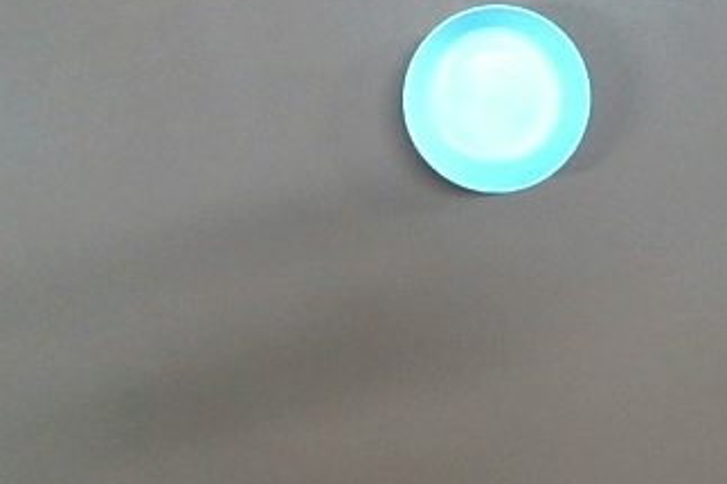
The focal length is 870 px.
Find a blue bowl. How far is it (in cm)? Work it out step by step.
Position in the image: (498, 82)
Opposite edges: (497, 5), (497, 192)
Apparent size = 192 - 5 = 187 px
Real size ≈ 12.5 cm
Distance from the camera = focal length × real size / apparent size = 870 × 12.5 / 187 = 58.2 cm
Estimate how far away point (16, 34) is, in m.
0.599
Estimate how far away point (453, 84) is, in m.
0.596
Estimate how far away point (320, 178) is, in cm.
61.5
